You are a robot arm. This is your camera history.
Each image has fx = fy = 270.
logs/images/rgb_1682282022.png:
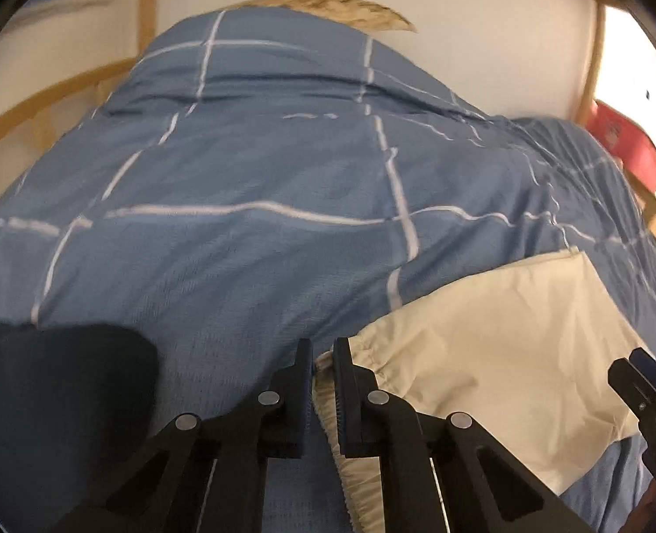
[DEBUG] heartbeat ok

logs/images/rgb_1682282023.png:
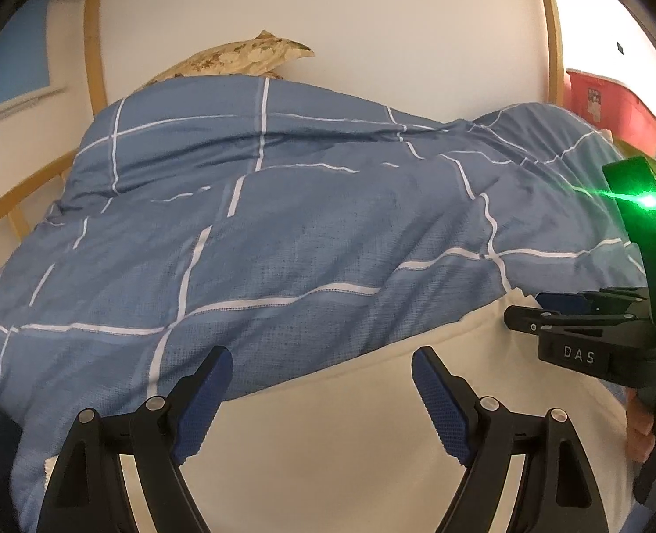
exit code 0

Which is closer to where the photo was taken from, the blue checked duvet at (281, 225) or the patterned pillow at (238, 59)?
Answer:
The blue checked duvet.
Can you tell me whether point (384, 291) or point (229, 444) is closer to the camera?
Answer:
Point (229, 444).
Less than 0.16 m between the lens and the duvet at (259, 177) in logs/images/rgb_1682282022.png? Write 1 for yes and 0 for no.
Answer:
0
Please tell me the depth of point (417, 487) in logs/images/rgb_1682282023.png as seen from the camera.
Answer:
About 0.099 m.
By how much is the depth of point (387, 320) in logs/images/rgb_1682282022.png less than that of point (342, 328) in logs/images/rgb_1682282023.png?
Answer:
0.037 m.
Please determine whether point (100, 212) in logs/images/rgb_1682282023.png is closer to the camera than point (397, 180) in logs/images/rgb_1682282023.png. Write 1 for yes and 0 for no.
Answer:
0
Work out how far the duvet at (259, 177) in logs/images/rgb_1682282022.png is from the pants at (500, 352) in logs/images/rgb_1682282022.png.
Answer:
About 0.249 m.
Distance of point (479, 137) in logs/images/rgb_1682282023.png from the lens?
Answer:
About 0.599 m.
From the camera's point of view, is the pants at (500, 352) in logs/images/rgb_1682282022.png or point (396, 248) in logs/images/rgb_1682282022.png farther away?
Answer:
Point (396, 248) in logs/images/rgb_1682282022.png.
